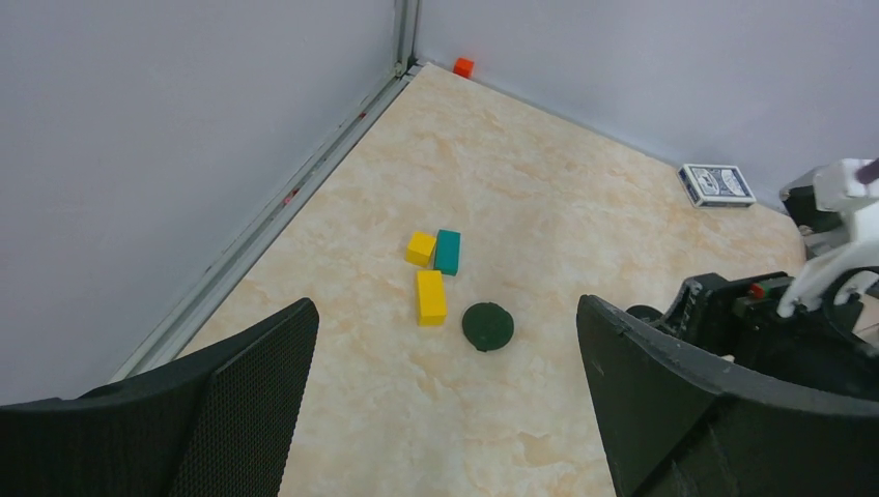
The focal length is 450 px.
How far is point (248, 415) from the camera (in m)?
0.097
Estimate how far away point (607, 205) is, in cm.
58.5
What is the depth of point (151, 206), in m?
0.379
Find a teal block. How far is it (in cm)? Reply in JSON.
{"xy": [447, 253], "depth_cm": 48.5}
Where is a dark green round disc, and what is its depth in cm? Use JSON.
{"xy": [486, 323], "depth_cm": 45.2}
